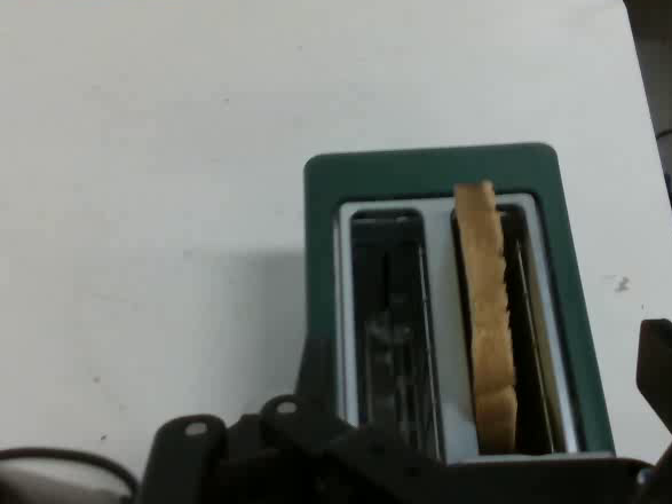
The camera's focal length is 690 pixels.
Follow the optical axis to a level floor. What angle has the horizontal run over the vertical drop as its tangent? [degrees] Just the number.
28
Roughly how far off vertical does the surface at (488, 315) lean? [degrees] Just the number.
72
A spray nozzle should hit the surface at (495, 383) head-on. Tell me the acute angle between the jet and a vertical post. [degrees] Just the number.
75
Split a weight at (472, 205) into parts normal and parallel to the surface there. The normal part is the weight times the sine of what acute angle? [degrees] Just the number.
69
